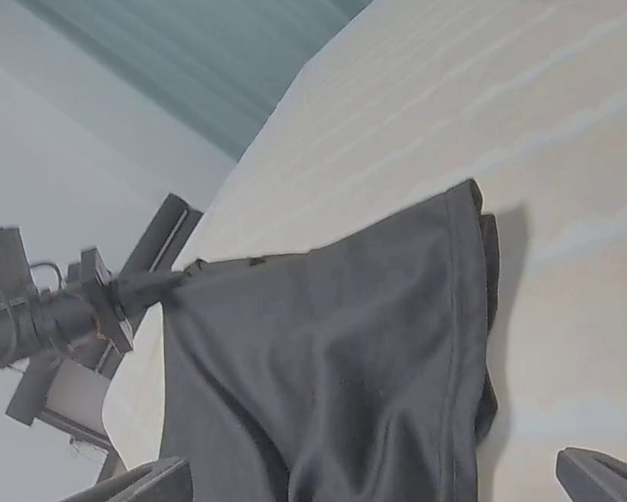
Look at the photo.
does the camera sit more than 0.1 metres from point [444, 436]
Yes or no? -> yes
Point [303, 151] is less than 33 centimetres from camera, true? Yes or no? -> no
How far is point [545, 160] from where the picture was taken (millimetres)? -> 189 millimetres
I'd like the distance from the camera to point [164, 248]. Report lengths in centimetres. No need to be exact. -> 250 centimetres
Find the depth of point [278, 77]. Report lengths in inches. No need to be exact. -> 79 inches
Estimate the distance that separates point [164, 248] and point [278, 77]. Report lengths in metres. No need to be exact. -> 1.26 metres
